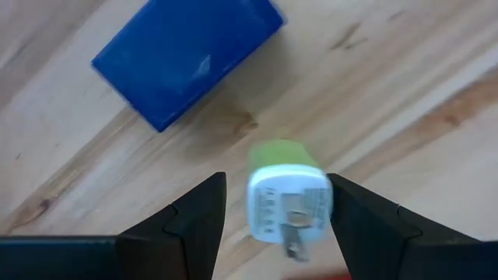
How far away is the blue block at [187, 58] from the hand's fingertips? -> about 6.2 cm
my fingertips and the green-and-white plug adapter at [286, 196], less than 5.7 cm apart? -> yep
